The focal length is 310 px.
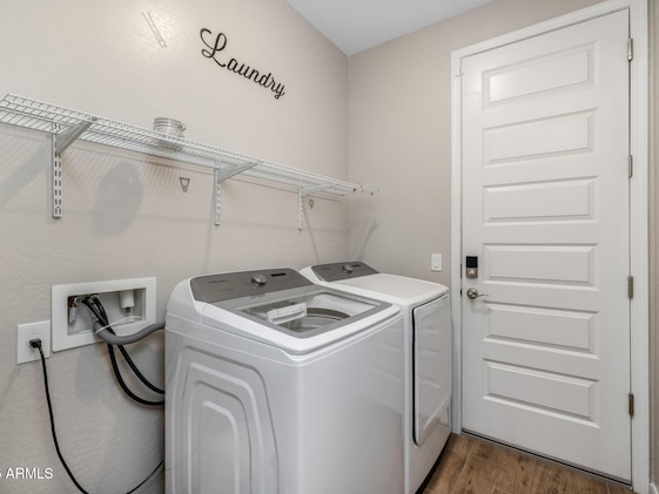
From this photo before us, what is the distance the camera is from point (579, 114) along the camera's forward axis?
5.22 feet

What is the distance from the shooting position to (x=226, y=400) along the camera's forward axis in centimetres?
99

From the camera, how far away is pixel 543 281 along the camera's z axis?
1699 mm

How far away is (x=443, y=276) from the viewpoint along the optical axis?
2.02 m

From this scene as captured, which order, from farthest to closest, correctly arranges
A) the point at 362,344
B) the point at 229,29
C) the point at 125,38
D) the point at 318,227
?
the point at 318,227 > the point at 229,29 > the point at 125,38 > the point at 362,344

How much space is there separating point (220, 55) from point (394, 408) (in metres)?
1.81

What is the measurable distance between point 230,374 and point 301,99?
5.74 ft

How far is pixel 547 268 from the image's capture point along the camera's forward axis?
1676mm

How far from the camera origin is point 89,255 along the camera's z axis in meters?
1.15

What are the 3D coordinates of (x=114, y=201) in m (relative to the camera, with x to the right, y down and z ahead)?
(-0.81, -0.17, 1.21)

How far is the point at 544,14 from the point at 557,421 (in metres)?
2.30

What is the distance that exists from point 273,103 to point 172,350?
1.42 m

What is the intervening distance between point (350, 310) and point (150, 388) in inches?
34.6

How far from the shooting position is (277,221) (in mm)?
1870

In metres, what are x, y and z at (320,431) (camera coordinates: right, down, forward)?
(-0.02, 0.51, 0.86)

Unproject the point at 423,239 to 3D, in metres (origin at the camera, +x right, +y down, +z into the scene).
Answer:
(0.66, -0.05, 2.12)

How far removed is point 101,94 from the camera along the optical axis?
1.17 metres

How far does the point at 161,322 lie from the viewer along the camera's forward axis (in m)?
1.31

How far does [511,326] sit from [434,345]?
0.62 meters

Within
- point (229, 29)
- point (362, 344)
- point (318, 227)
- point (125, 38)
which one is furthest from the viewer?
point (318, 227)

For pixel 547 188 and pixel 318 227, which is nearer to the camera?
pixel 547 188

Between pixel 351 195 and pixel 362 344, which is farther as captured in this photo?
pixel 351 195

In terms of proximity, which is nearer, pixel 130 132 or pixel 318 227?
pixel 130 132
